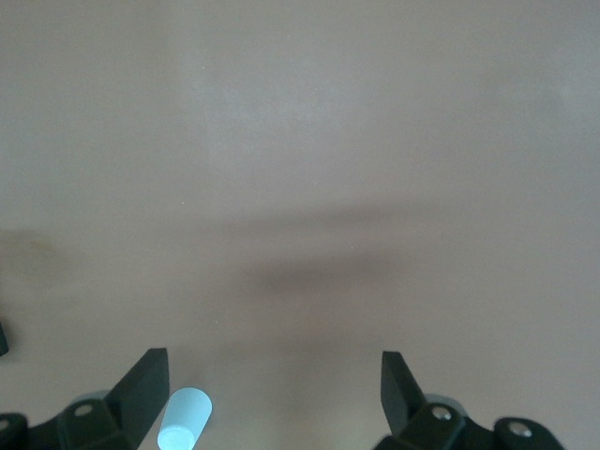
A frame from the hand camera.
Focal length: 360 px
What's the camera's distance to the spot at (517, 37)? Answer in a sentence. By my estimate, the spot at (517, 37) is 52.8 centimeters from the camera.
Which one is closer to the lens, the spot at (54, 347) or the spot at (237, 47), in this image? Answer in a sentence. Looking at the spot at (54, 347) and the spot at (237, 47), what sits nearer the lens is the spot at (237, 47).
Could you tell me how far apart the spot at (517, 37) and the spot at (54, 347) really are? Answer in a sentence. The actual distance between the spot at (517, 37) and the spot at (54, 347) is close to 87.9 centimeters.
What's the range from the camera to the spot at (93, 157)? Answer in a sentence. In camera coordinates, the spot at (93, 157) has a depth of 54.6 centimeters.
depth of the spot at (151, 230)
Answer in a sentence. Along the camera's viewing axis, the spot at (151, 230) is 57.0 centimeters out.
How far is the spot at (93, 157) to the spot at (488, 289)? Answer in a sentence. Between the spot at (93, 157) and the spot at (488, 289), the distance is 66.5 centimeters.
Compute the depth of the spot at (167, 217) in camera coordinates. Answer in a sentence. The camera sees the spot at (167, 217) at a depth of 56.7 centimeters.
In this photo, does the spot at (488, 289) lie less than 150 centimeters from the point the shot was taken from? yes
